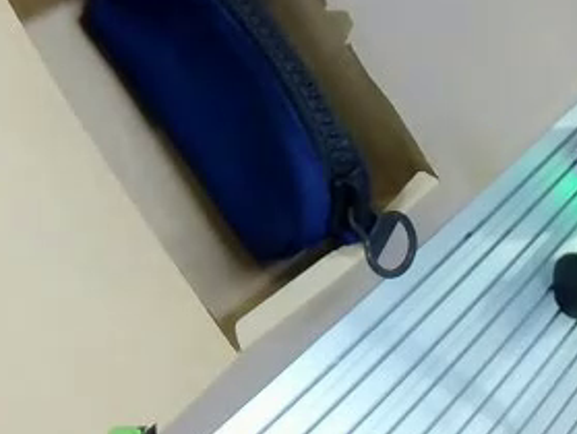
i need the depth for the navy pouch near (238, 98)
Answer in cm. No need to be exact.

About 43 centimetres.

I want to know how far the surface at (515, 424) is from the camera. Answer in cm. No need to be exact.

About 78 centimetres.

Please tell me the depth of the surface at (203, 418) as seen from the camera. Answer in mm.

About 469 millimetres.

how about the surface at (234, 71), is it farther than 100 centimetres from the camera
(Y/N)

N.

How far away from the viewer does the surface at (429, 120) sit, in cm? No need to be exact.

About 60 centimetres.

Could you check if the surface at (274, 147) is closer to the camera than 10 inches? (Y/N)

N.

